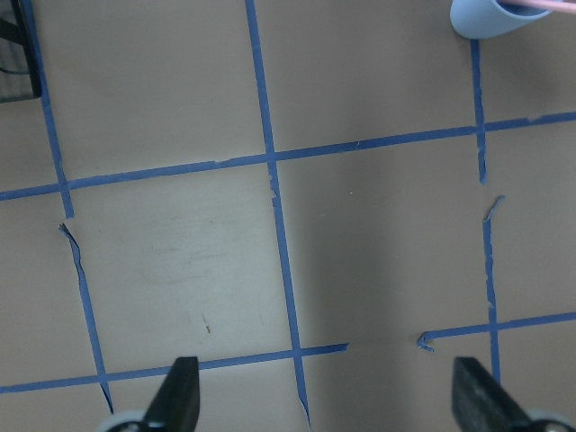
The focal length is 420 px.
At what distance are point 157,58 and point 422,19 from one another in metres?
0.294

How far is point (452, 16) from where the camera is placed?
0.444m

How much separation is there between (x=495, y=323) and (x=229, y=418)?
346mm

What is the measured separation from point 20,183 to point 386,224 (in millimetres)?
423

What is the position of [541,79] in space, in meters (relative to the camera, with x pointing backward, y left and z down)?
(-0.466, -0.281, -0.155)

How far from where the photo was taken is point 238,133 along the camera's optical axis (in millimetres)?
471

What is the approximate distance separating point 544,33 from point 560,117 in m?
0.094

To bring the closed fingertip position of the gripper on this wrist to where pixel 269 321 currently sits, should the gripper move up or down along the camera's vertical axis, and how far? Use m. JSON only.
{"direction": "down", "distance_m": 0.068}

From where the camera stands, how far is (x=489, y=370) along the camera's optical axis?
0.512 metres

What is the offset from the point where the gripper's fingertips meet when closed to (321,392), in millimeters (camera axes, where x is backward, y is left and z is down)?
(-354, -26, 158)

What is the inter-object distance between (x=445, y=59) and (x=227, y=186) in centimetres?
28.1

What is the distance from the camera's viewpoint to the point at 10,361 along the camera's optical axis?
50.5cm

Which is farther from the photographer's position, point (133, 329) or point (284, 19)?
point (133, 329)

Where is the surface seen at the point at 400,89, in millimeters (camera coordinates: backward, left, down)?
(-466, -123, -143)

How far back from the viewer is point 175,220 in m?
0.484

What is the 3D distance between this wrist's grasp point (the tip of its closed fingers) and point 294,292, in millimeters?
338

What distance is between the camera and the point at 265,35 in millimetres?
457

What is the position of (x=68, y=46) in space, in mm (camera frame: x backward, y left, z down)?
(-456, 243, -188)

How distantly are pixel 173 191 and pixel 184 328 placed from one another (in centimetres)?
16.6

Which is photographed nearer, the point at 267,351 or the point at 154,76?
the point at 154,76

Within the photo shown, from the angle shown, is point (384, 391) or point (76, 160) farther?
point (384, 391)

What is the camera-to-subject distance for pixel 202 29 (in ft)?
1.494

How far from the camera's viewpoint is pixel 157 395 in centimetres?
12.0

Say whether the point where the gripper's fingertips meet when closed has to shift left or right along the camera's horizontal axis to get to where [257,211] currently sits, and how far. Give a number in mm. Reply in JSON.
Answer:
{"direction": "left", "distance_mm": 50}

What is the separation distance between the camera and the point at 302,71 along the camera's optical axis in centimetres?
46.3
